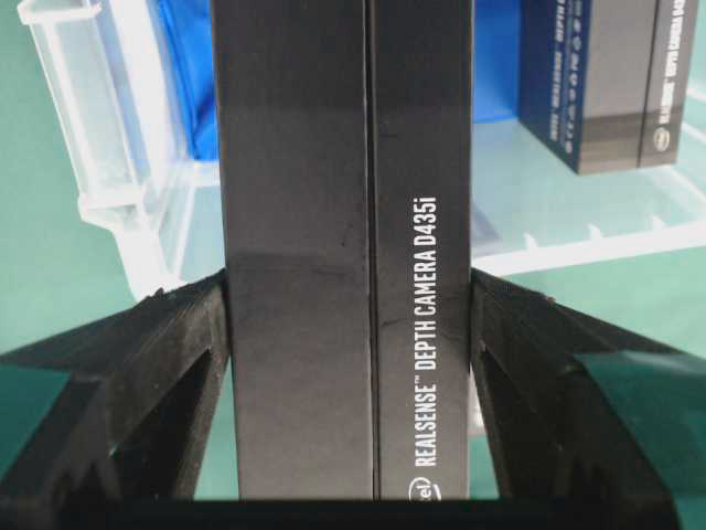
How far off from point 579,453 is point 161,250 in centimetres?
22.7

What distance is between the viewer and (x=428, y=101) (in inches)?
5.64

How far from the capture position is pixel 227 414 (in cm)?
53.5

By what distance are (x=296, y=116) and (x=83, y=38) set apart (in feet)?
0.456

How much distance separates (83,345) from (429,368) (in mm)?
76

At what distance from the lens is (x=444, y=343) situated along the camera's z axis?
155 mm

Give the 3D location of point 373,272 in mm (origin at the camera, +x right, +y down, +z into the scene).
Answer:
(7, 3, 151)

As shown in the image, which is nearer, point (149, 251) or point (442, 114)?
point (442, 114)

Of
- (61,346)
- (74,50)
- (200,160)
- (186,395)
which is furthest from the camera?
(200,160)

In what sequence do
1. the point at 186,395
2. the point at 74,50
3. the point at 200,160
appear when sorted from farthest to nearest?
the point at 200,160, the point at 74,50, the point at 186,395

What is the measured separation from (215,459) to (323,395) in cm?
42.9

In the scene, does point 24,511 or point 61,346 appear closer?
point 24,511

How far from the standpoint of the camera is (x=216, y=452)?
0.551m

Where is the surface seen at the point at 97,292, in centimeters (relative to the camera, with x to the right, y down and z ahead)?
(-16.3, 2.1, 46.8)

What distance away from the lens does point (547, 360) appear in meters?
0.106

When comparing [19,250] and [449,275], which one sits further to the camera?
[19,250]

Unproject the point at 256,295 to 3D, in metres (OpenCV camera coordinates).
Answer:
(-0.019, 0.008, 0.151)

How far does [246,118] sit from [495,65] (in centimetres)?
29.5

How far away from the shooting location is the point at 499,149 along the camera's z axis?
1.312 ft

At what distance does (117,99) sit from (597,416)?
0.715 ft

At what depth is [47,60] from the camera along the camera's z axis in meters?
0.248

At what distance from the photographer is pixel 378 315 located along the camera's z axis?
0.503 feet

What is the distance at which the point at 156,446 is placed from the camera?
131 mm
